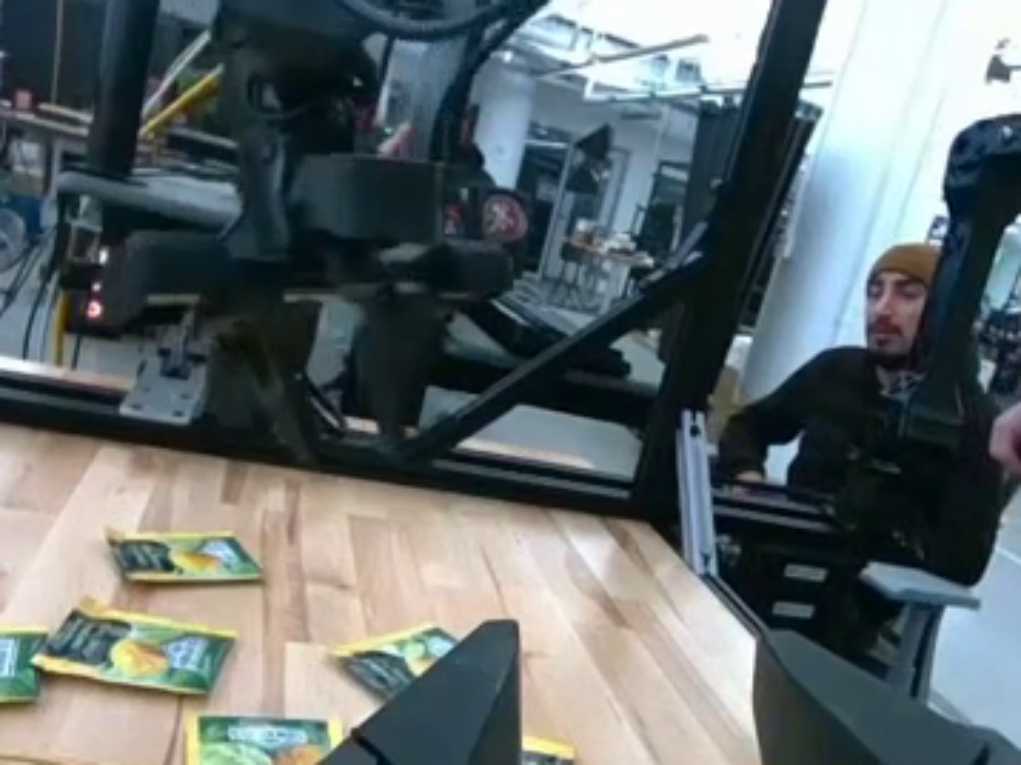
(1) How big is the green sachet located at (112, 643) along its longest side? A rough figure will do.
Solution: Approximately 0.08 meters.
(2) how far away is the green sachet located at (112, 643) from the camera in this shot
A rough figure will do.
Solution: I'd estimate 0.44 meters.
